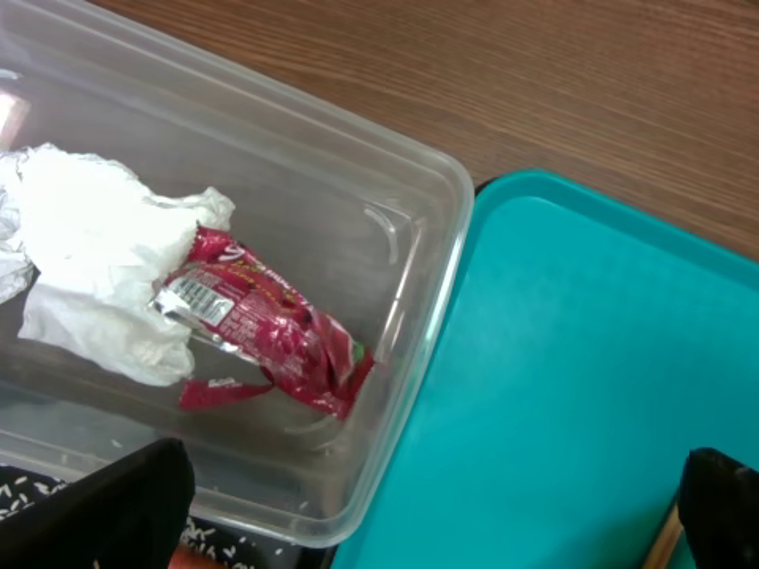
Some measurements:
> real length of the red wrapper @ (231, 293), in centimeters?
close to 12.0 cm
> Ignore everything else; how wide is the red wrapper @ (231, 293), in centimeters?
Around 4.2 cm, I'd say.
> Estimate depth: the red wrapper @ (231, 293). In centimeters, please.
About 25.1 cm.
